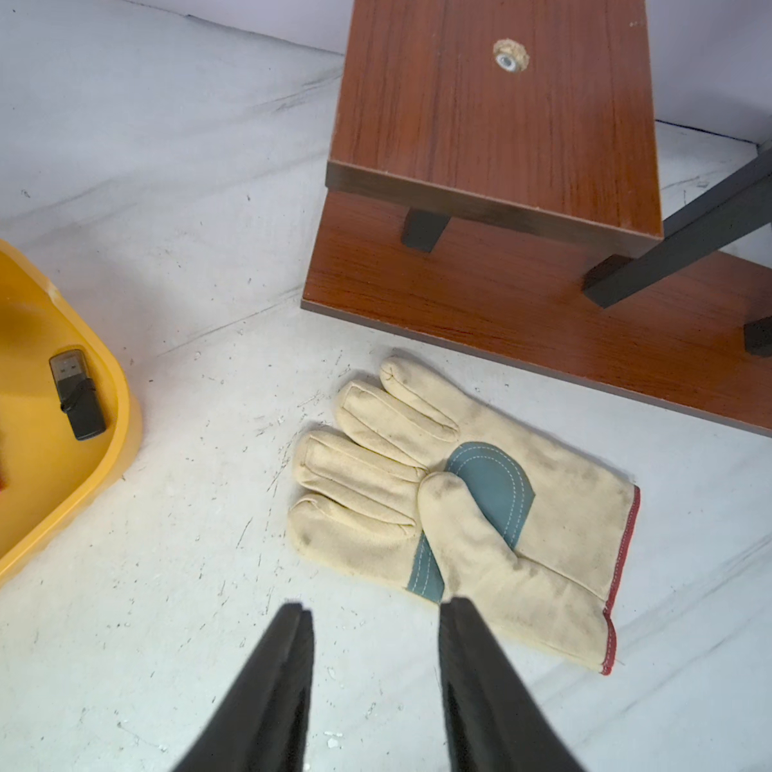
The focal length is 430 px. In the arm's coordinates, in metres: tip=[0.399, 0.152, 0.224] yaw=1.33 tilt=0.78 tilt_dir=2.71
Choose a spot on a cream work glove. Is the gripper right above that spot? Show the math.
Cream work glove: at (465, 515)
Where the gripper would land: (323, 557)
Offset right in the picture ≈ 0.093 m
Offset up in the picture ≈ 0.024 m
Picture right, in the arm's axes = (cos(yaw), sin(yaw)) = (cos(1.33), sin(1.33)) = (0.238, 0.971)
Picture up, in the arm's axes = (-sin(yaw), cos(yaw)) = (-0.971, 0.238)
Move = offset right × picture right + offset up × picture up = 0.093 × (0.238, 0.971) + 0.024 × (-0.971, 0.238) = (-0.001, 0.096) m
Goal = tip + move = (0.399, 0.152) + (-0.001, 0.096) = (0.398, 0.248) m
Length of the move = √((-0.001)² + 0.096²) = 0.096 m
Lined up (within 0.02 m)? 0.096 ≥ 0.02, so no
